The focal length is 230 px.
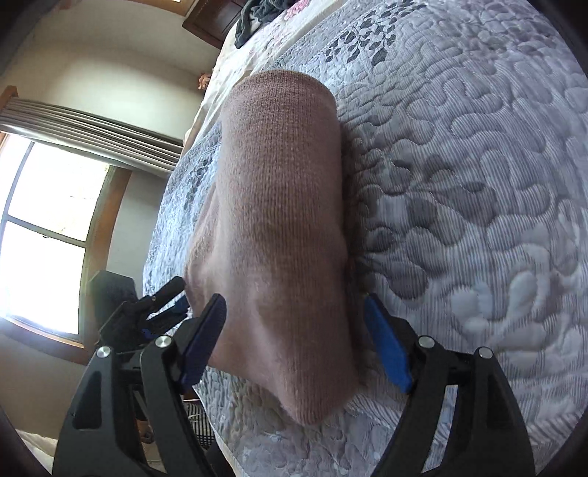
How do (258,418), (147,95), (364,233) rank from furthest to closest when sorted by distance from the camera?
(147,95) > (258,418) > (364,233)

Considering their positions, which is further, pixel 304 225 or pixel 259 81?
pixel 259 81

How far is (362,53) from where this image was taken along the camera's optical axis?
20.0cm

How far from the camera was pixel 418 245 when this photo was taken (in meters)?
0.112

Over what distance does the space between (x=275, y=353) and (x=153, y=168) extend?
1.623 meters

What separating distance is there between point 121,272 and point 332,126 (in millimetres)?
1648

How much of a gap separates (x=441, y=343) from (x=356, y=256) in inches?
3.25

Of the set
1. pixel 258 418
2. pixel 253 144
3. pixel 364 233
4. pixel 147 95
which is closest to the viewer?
pixel 253 144

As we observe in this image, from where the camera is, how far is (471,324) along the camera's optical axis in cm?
7.8

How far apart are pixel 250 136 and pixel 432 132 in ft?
0.382

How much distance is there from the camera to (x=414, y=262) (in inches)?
4.47

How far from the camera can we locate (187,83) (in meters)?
1.595

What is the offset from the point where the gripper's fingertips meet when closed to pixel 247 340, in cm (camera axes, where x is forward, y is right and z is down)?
(2.1, -3.6, 3.6)

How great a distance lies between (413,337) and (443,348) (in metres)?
0.015

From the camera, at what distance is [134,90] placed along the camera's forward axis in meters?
1.223

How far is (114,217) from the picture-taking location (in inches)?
47.84

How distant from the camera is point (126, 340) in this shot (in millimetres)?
202

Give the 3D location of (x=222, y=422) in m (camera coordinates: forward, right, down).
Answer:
(0.245, -0.109, 0.274)

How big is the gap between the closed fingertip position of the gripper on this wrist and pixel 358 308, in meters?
0.043

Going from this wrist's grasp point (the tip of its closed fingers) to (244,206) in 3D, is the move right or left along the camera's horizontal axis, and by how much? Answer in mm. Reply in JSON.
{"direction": "left", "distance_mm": 27}

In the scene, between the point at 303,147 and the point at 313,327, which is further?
the point at 303,147

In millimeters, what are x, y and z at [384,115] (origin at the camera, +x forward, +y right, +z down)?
(151, 72, -101)

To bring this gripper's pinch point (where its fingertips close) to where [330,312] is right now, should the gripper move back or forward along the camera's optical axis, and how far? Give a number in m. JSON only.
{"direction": "back", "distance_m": 0.021}

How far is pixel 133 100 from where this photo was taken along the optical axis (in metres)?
1.224

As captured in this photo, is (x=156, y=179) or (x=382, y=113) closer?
(x=382, y=113)

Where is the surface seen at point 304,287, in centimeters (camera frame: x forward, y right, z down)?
(10.7, 0.5, 2.2)

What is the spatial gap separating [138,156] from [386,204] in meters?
1.673
